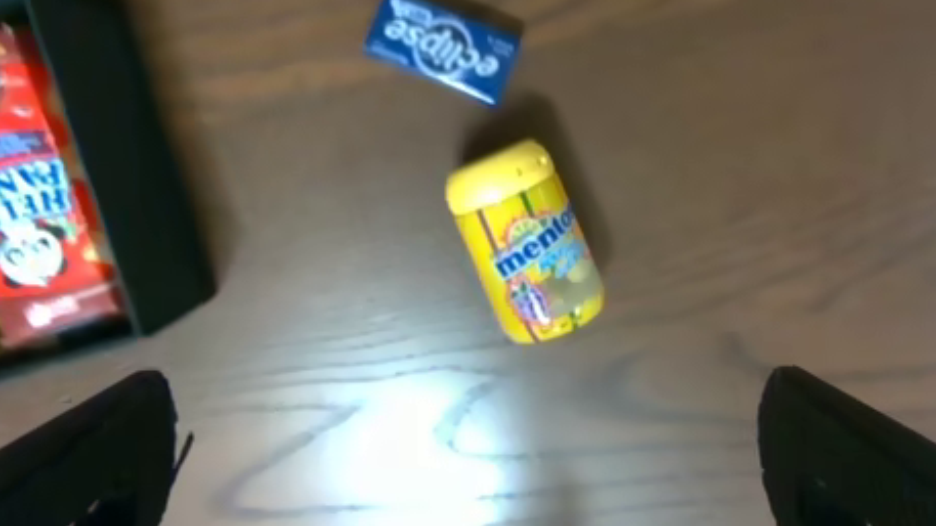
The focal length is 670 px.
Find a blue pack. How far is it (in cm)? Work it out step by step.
Position in the image: (427, 39)
Edge pixels: (376, 18), (509, 72)
Span in the image = sqrt((509 - 376)^2 + (72 - 18)^2) = 144 px
Real span: about 7.5 cm
Distance from the camera = focal length * real span / span in the image = 670 * 7.5 / 144 = 34.9 cm
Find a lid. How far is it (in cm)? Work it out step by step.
Position in the image: (517, 168)
Edge pixels: (446, 200), (547, 155)
Span in the image = sqrt((547 - 446)^2 + (200 - 155)^2) = 111 px
Real span: about 5.4 cm
Distance from the camera = focal length * real span / span in the image = 670 * 5.4 / 111 = 32.6 cm
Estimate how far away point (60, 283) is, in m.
0.312
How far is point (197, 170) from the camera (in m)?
0.385
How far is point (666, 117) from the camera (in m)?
0.365
